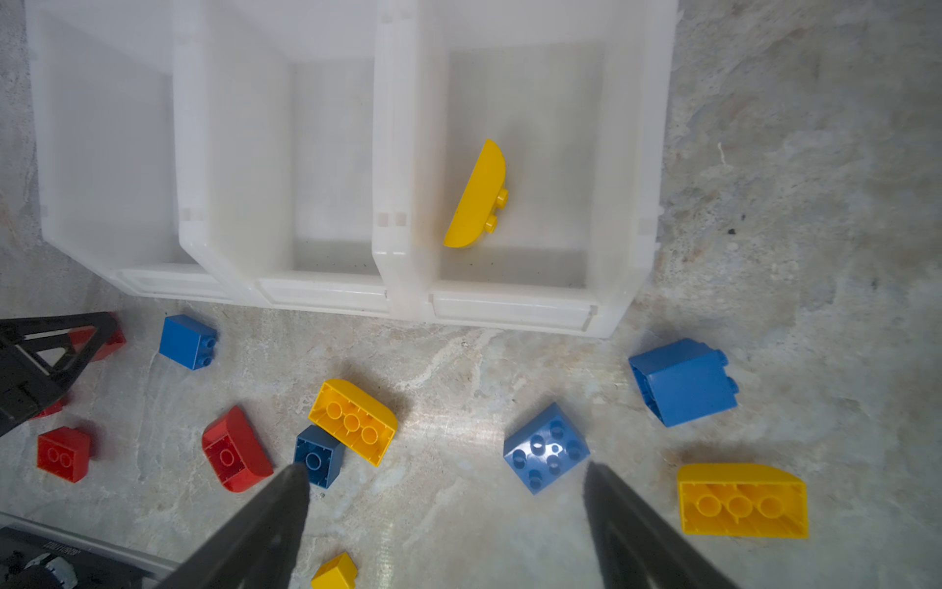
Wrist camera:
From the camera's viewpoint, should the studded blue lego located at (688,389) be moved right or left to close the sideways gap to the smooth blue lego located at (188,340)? Left
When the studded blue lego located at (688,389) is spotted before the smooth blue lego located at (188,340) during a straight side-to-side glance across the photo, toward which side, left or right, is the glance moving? Left
